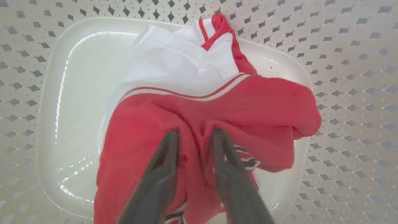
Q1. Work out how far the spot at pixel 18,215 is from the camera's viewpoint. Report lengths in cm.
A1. 17 cm

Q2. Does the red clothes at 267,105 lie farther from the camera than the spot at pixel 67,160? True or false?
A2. false

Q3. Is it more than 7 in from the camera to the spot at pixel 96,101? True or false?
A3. true

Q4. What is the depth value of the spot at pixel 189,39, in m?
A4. 0.21 m

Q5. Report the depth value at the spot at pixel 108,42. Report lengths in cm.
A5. 23 cm

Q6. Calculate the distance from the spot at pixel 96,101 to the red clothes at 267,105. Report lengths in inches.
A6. 7 in

